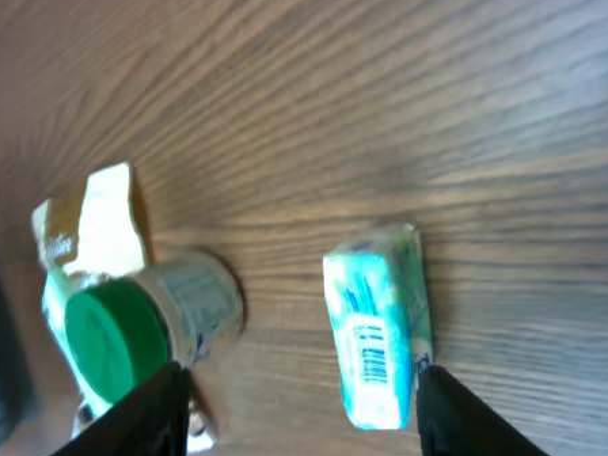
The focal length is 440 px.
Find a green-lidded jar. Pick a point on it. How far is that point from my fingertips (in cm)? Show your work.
Where the fingertips would meet: pixel (314, 386), depth: about 9.5 cm
Green-lidded jar: pixel (158, 316), depth: about 23.5 cm
Forward = object depth - fingertip depth = 23.5 - 9.5 = 14.0 cm
Right of the fingertips: about -8.4 cm
Down from the fingertips: about 1.4 cm
Straight-line distance = sqrt(forward^2 + right^2 + down^2) = sqrt(14.0^2 + (-8.4)^2 + 1.4^2) = 16.4 cm
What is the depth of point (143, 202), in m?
0.325
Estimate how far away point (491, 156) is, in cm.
17.7
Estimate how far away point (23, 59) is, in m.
0.384
